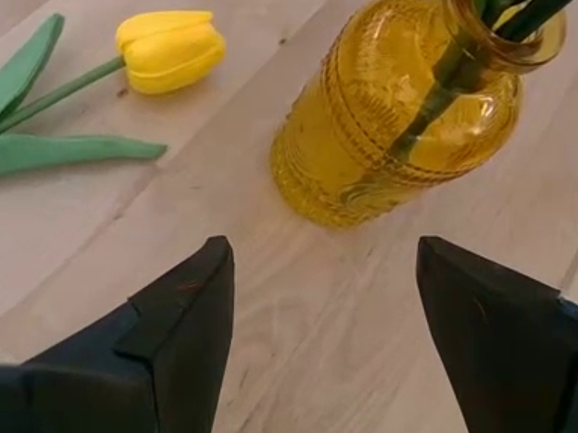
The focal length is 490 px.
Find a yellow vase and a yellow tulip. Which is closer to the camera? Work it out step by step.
Yellow vase: at (390, 130), depth ~ 14.5 cm
Yellow tulip: at (169, 39), depth ~ 20.1 cm
Depths: 14.5 < 20.1
Closer to the camera: yellow vase
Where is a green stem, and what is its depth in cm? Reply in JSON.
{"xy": [115, 64], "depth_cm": 20.4}
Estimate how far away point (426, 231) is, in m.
0.238
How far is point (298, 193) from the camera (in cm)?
21.1
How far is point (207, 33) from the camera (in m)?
0.208
